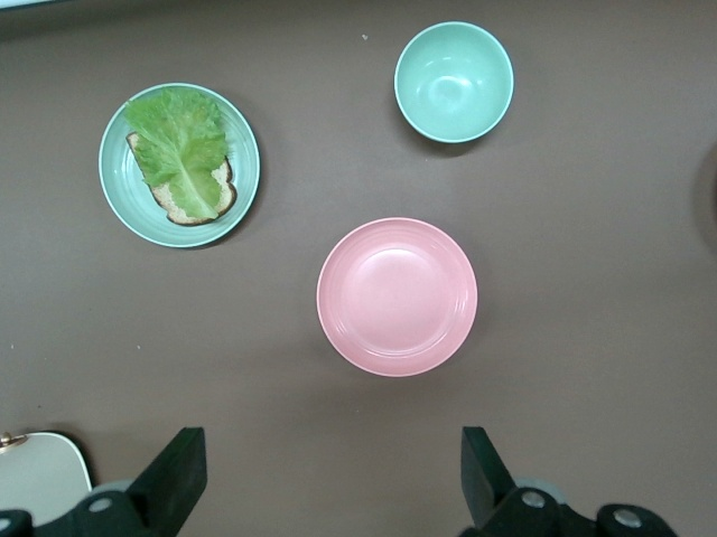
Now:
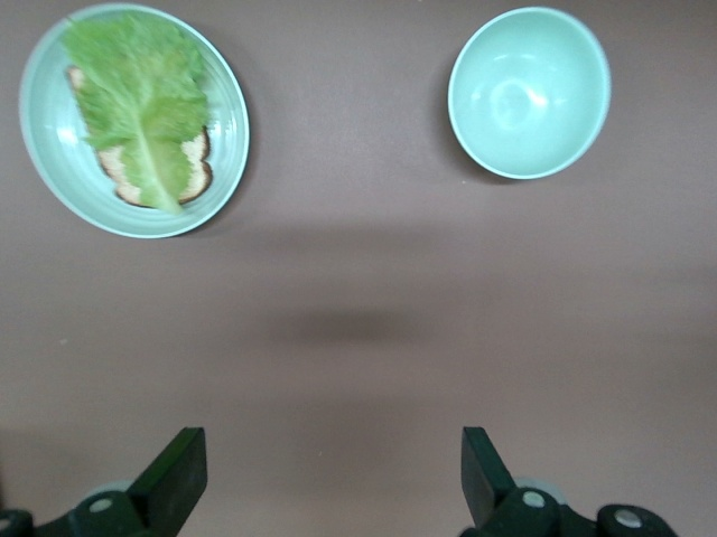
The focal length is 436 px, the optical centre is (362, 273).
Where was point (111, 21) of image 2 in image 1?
[154, 97]
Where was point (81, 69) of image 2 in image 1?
[137, 133]
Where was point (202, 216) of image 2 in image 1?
[231, 223]
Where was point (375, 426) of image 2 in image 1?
[400, 377]
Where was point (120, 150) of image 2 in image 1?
[168, 185]
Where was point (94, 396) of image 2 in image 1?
[166, 391]
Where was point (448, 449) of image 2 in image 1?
[467, 387]
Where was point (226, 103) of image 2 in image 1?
[239, 138]
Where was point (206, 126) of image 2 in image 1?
[227, 157]
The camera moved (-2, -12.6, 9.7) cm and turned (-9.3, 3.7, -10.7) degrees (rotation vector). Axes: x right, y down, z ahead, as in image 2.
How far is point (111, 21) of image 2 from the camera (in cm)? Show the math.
Same point in image 1: (154, 97)
Lens distortion: small
Without the rotation = (154, 97) rotated by (9.3, -3.7, 10.7) degrees = (145, -44)
Shift in y = -44 − 21 = -65 px
Pixels from centre = -44 − 273 = -317 px
Depth = (focal length × move down − pixels from centre × move ahead) / shift = (436 × (-12.6) − (-317) × 9.7) / (-65) = (-5493.6 − (-3074.9)) / (-65) = -2418.7 / (-65) = 37.2 cm
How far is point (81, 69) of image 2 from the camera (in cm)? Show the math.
Same point in image 1: (137, 133)
Lens distortion: small
Without the rotation = (137, 133) rotated by (9.3, -3.7, 10.7) degrees = (121, -5)
Shift in y = -5 − 69 = -74 px
Pixels from centre = -5 − 273 = -278 px
Depth = (focal length × move down − pixels from centre × move ahead) / shift = (436 × (-12.6) − (-278) × 9.7) / (-74) = (-5493.6 − (-2696.6)) / (-74) = -2797 / (-74) = 37.8 cm
